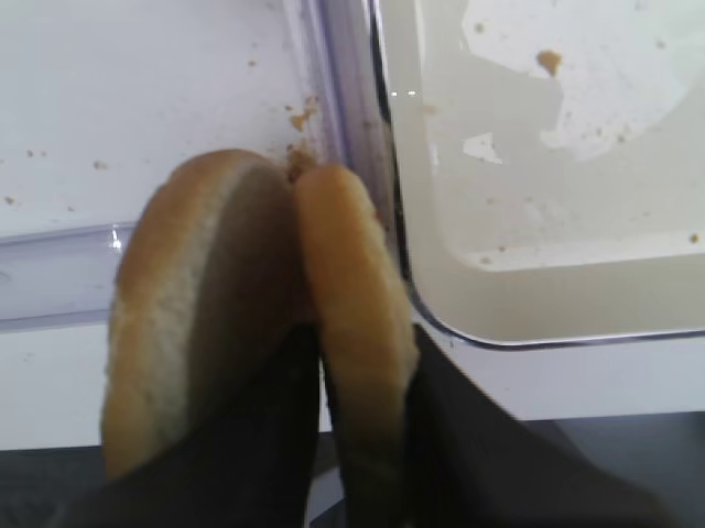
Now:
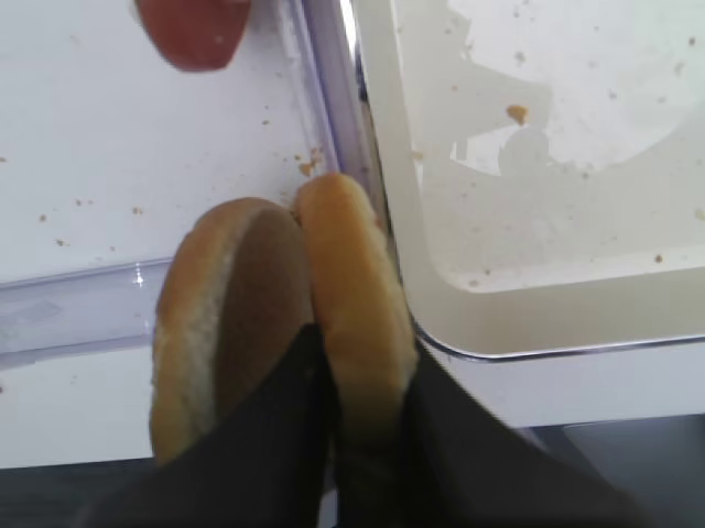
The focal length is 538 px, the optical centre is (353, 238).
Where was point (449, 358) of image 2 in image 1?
[453, 342]
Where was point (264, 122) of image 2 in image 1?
[252, 63]
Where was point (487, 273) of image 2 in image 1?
[501, 250]
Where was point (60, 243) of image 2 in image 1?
[9, 201]
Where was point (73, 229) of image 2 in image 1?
[24, 185]
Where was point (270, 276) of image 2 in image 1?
[256, 242]
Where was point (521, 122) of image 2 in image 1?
[553, 73]
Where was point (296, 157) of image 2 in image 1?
[287, 108]
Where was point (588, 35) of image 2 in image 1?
out of view
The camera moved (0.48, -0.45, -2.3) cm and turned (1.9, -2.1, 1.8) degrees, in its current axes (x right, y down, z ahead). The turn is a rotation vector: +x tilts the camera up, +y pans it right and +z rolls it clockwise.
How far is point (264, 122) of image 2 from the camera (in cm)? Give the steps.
Match in image 1: (252, 63)
Lens distortion: small
With the camera's turn undone = (252, 63) rotated by (-1.9, 2.1, -1.8) degrees = (268, 86)
Parallax in y = 86 - 122 = -36 px
Pixels from centre = 86 - 238 = -152 px
Depth = (focal length · move down - pixels from centre · move ahead) / parallax = (538 · (-0.45) - (-152) · (-2.3)) / (-36) = (-242.1 - 349.6) / (-36) = -591.7 / (-36) = 16.4 cm
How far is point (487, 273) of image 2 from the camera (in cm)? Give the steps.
Match in image 1: (501, 250)
Lens distortion: small
With the camera's turn undone = (501, 250) rotated by (-1.9, 2.1, -1.8) degrees = (523, 263)
Parallax in x = 523 - 487 = 36 px
Pixels from centre = 523 - 353 = 170 px
Depth = (focal length · move right - pixels from centre · move ahead) / parallax = (538 · 0.48 - 170 · (-2.3)) / 36 = (258.24 - (-391)) / 36 = 649.24 / 36 = 18.0 cm
